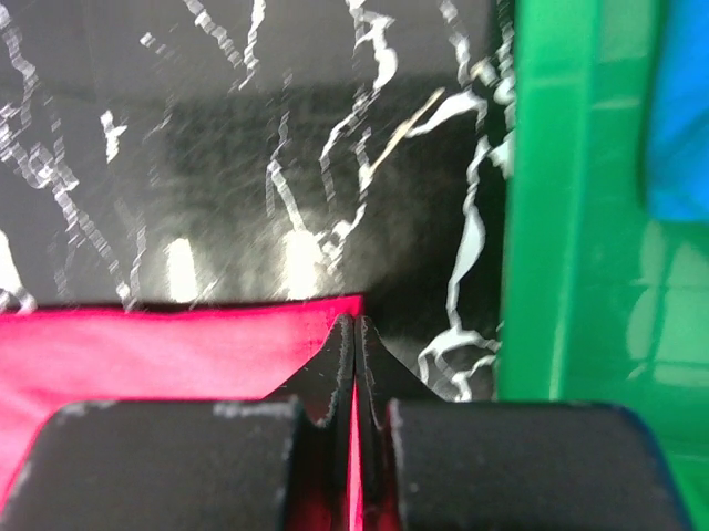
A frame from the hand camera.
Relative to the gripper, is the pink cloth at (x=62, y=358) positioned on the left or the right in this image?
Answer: left
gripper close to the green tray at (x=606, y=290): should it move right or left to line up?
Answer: right
